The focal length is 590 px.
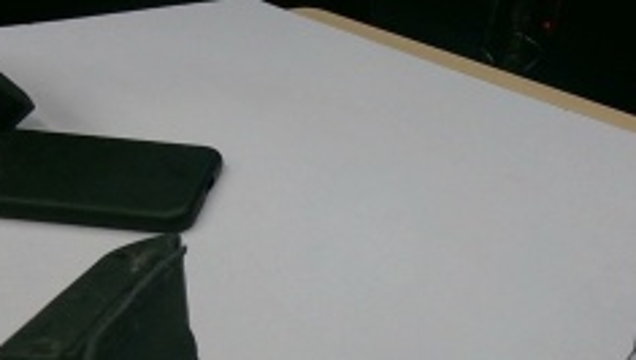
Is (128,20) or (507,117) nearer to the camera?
(507,117)

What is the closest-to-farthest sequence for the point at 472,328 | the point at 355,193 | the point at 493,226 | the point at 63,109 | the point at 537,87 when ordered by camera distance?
the point at 472,328 → the point at 493,226 → the point at 355,193 → the point at 63,109 → the point at 537,87

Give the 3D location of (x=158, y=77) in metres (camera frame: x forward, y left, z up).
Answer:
(0.465, 0.120, 0.077)

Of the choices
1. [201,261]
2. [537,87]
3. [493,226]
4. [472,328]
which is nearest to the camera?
[472,328]

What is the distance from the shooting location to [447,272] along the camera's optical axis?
10.52 inches

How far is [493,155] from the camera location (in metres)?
0.375

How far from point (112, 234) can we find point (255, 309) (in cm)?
8.7

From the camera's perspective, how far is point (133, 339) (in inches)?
3.01

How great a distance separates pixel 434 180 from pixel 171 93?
0.207 meters

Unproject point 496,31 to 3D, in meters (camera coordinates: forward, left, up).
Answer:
(1.930, -0.588, 0.486)

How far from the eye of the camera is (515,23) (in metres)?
2.000

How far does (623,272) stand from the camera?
0.891 ft

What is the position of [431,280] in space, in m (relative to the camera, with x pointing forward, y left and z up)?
(0.262, -0.052, -0.046)

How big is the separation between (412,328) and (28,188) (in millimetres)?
197

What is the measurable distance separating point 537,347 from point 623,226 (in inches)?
4.77

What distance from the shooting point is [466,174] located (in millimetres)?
351

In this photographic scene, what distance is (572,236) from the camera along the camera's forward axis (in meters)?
0.297

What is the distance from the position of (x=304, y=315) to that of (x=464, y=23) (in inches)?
62.57

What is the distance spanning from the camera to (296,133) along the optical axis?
1.280ft

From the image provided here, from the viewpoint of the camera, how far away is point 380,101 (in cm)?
44.4

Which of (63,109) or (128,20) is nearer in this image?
(63,109)

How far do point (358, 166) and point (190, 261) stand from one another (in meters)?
0.127

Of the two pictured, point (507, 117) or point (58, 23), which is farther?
point (58, 23)
